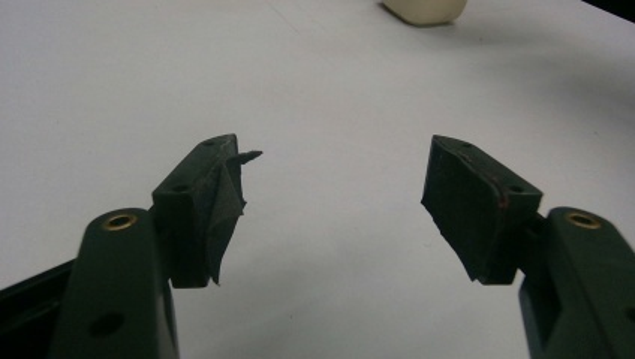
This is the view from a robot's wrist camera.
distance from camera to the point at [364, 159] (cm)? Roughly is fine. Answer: I'd say 20 centimetres.
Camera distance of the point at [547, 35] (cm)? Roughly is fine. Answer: I'd say 40 centimetres.
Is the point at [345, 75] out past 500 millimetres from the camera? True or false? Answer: false
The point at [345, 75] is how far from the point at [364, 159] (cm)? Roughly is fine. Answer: About 10 centimetres, straight-line.
